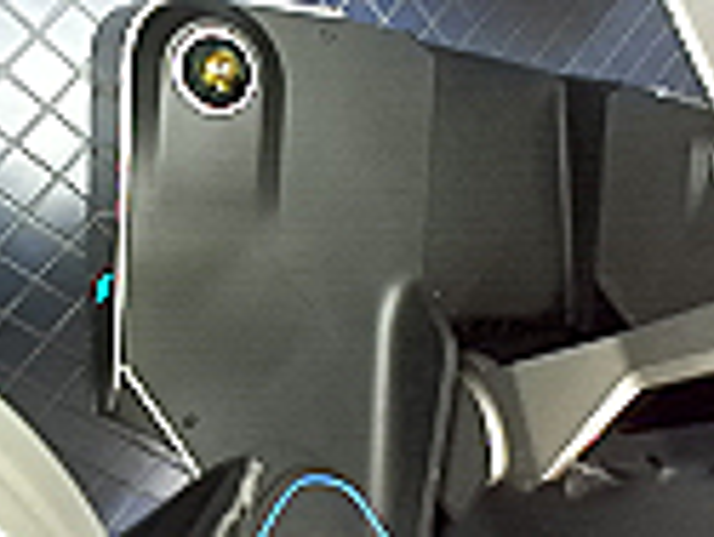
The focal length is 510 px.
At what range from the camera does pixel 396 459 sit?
0.396 metres

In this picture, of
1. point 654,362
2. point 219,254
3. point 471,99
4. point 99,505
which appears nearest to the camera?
point 654,362

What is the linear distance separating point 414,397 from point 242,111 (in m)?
0.239

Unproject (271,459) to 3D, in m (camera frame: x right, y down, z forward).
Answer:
(-0.062, 0.137, 0.359)

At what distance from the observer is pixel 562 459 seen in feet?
1.014

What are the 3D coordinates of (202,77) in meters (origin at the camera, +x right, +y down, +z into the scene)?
(-0.098, -0.121, 0.321)

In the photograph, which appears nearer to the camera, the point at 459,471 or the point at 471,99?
the point at 459,471

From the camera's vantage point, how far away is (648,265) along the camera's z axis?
20.60 inches

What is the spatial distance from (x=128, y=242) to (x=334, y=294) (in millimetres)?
146

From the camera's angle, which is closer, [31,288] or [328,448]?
[328,448]

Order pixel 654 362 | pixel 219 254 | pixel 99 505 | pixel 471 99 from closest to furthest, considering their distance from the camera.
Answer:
pixel 654 362, pixel 219 254, pixel 471 99, pixel 99 505

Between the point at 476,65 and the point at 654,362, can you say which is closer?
the point at 654,362

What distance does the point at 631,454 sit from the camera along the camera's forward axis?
29.4 centimetres

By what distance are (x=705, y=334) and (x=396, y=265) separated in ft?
0.655

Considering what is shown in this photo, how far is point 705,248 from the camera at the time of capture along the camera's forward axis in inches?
22.17

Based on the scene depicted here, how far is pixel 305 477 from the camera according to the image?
37.2 cm

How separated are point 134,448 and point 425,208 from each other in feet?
1.569

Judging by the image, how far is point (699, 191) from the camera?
55.4 cm

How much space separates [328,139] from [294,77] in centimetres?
4.9

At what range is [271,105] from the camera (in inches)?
13.88

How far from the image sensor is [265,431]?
14.04 inches

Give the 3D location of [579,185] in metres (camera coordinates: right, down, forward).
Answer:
(0.214, -0.080, 0.511)

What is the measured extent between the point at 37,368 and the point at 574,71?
2.833ft
